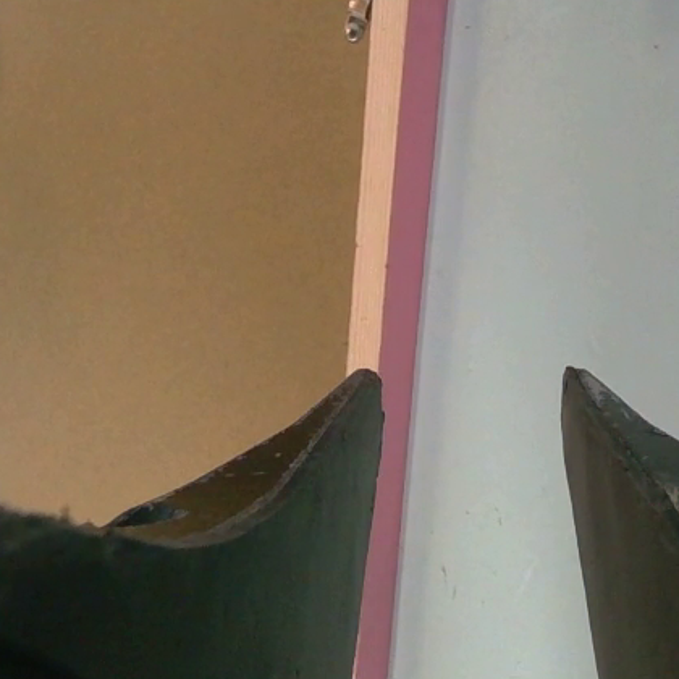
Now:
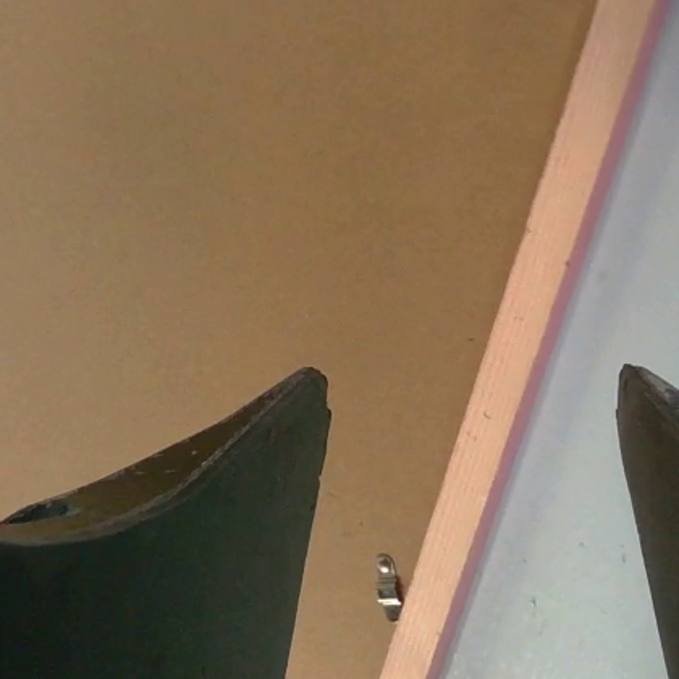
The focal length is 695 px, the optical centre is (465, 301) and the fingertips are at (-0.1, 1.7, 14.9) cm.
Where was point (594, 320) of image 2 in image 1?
[440, 315]
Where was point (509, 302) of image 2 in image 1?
[355, 306]
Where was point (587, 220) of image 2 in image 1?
[403, 230]
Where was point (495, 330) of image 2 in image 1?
[351, 332]
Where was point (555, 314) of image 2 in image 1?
[397, 312]
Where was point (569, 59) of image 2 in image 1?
[367, 99]
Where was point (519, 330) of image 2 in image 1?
[365, 328]
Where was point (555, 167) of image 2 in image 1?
[365, 190]
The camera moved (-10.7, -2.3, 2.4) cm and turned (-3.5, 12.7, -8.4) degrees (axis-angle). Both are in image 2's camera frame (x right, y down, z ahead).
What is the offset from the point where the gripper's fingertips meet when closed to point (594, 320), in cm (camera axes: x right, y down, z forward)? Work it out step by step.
In image 1: (440, 315)
Lens distortion: small
Without the rotation = (440, 315) rotated by (3.5, -12.7, 8.4) degrees = (284, 257)
Shift in x = 284 − 594 = -310 px
Pixels from centre = 284 − 465 = -181 px
Depth = (focal length × move right − pixels from centre × move ahead) ÷ shift = (695 × (-10.7) − (-181) × 2.4) ÷ (-310) = (-7436.5 − (-434.4)) ÷ (-310) = -7002.1 ÷ (-310) = 22.6 cm
Right of the camera = (x − centre x) × depth ÷ focal length = (594 − 465) × 22.6 ÷ 695 = 4.2 cm
Down from the camera = (y − centre y) × depth ÷ focal length = (320 − 301) × 22.6 ÷ 695 = 0.6 cm
From the fingertips = (right, down, depth) − fingertips = (4.2, 0.6, 22.6) − (-0.1, 1.7, 14.9) = (4.3, -1.1, 7.7) cm
Between the fingers? no
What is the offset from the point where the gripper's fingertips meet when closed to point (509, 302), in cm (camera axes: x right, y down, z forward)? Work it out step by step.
In image 1: (355, 306)
Lens distortion: small
Without the rotation = (355, 306) rotated by (3.5, -12.7, 8.4) degrees = (192, 233)
Shift in x = 192 − 509 = -317 px
Pixels from centre = 192 − 465 = -273 px
Depth = (focal length × move right − pixels from centre × move ahead) ÷ shift = (695 × (-10.7) − (-273) × 2.4) ÷ (-317) = (-7436.5 − (-655.2)) ÷ (-317) = -6781.3 ÷ (-317) = 21.4 cm
Right of the camera = (x − centre x) × depth ÷ focal length = (509 − 465) × 21.4 ÷ 695 = 1.4 cm
Down from the camera = (y − centre y) × depth ÷ focal length = (302 − 301) × 21.4 ÷ 695 = 0.0 cm
From the fingertips = (right, down, depth) − fingertips = (1.4, 0.0, 21.4) − (-0.1, 1.7, 14.9) = (1.5, -1.7, 6.5) cm
Between the fingers? no
